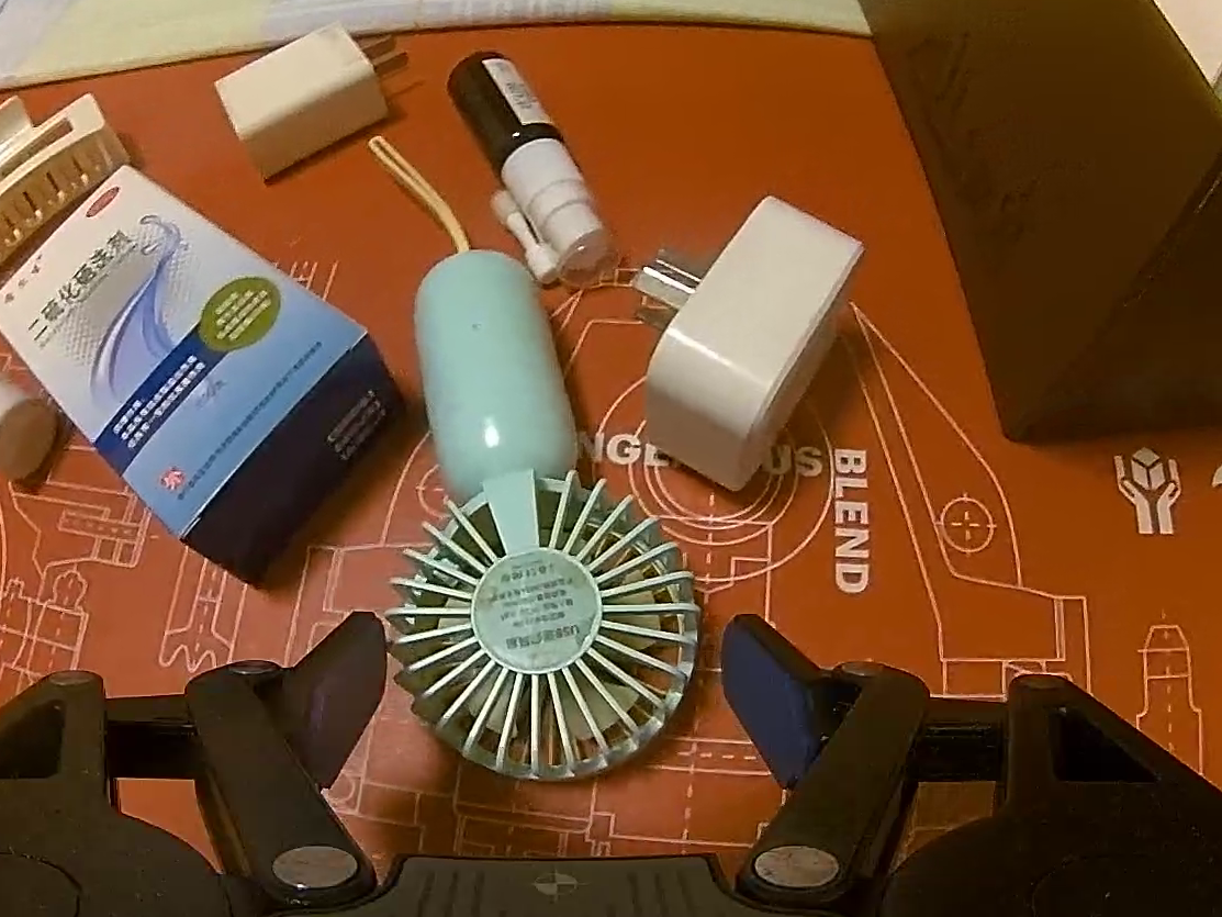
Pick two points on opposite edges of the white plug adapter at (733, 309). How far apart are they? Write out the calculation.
Actual size ≈ 6.3 cm
Edges: (660, 449), (789, 205)
Size in the image = √((789 - 660)² + (449 - 205)²) = 276 px
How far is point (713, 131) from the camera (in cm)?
25.2
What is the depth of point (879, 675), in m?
0.094
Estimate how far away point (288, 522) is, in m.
0.197
